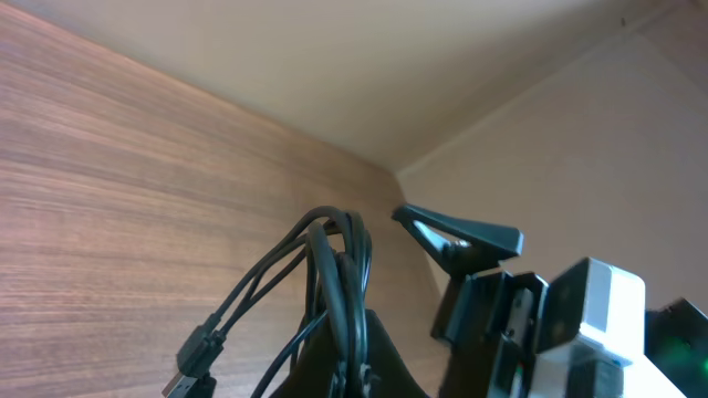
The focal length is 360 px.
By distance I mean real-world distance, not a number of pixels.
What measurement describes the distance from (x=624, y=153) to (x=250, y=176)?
75.9cm

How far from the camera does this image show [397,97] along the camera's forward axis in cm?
81.0

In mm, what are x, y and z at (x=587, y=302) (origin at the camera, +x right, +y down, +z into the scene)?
(104, 46, 159)

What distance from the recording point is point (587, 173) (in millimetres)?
782

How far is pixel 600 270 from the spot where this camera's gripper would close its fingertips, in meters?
0.14

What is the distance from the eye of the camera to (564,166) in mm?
813

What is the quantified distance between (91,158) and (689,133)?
3.292 ft

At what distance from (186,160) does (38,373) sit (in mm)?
309

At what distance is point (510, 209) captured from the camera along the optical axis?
0.87 metres

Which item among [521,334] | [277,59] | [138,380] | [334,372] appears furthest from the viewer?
[277,59]

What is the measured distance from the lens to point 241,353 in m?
0.45

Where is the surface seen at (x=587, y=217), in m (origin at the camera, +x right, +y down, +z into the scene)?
(0.502, 0.038, 0.765)

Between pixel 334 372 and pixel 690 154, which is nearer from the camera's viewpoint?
pixel 334 372

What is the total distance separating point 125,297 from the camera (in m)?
0.38

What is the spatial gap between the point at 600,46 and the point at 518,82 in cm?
18.4

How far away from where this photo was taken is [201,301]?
0.45 meters

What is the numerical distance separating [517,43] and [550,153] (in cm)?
26.3

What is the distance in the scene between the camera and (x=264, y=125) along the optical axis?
725mm

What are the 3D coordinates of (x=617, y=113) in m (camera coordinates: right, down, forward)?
(0.569, -0.187, 0.768)

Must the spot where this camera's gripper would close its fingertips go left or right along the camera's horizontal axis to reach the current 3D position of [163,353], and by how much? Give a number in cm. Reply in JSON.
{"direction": "left", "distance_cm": 20.7}

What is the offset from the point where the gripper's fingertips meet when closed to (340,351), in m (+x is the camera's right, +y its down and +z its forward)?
(-0.002, -0.003, -0.024)

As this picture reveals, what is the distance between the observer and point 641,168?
0.72m

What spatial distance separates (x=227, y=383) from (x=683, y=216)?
0.83 m

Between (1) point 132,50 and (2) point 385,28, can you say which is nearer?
(1) point 132,50

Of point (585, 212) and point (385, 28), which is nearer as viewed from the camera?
point (385, 28)

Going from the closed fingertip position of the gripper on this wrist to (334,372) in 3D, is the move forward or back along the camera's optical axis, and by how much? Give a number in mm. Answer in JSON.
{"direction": "back", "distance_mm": 32}

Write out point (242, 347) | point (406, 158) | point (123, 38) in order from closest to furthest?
point (242, 347), point (123, 38), point (406, 158)
